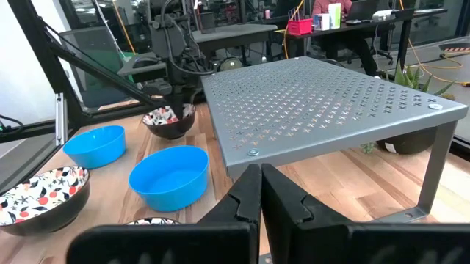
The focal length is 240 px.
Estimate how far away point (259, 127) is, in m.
0.232
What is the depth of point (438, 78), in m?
3.055
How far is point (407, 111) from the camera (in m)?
0.217
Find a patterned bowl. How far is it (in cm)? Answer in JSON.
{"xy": [41, 204], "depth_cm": 36.8}
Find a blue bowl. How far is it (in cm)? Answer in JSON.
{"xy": [169, 176], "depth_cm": 41.0}
